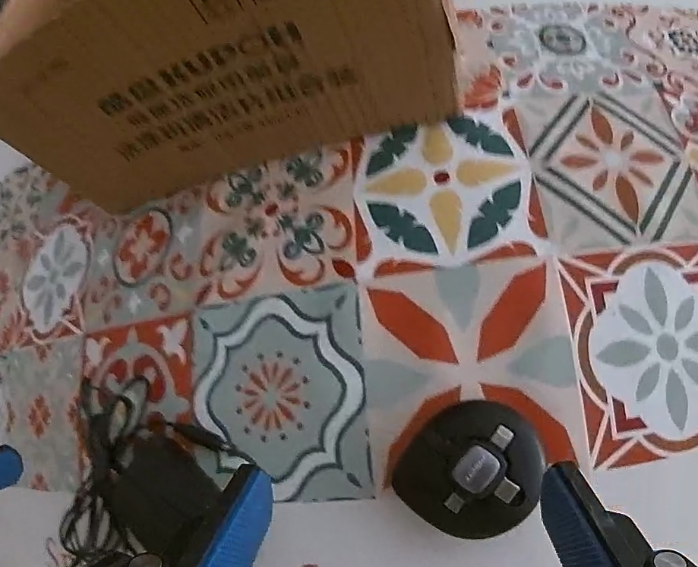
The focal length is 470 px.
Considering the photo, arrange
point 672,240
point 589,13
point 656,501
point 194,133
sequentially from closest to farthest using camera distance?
1. point 656,501
2. point 672,240
3. point 194,133
4. point 589,13

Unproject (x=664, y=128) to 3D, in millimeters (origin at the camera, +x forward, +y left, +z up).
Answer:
(209, -171, 94)

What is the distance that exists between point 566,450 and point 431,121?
0.180 meters

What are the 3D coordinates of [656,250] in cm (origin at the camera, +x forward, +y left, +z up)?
(18.8, -14.4, 2.0)

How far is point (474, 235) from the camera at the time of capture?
0.709 feet

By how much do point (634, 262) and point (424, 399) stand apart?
0.387ft

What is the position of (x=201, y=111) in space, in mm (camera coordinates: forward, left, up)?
(216, 75, 87)

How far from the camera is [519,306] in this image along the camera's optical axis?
0.198 meters

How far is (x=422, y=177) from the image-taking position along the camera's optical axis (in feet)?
0.773

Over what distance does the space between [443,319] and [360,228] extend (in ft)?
0.210

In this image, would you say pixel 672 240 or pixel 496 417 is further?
pixel 672 240

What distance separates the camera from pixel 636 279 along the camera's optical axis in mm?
186

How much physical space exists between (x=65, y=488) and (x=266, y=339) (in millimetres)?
171

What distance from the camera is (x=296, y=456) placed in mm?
203

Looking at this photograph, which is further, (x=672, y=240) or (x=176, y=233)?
(x=176, y=233)

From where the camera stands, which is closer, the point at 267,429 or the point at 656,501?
the point at 656,501

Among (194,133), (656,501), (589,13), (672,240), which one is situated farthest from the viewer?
(589,13)

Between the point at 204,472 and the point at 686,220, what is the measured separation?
27.3 cm

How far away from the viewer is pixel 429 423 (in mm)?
169

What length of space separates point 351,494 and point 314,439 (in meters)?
0.030

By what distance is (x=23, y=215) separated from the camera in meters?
0.347

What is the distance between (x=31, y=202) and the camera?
34.9 centimetres

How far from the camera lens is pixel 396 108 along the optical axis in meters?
0.232
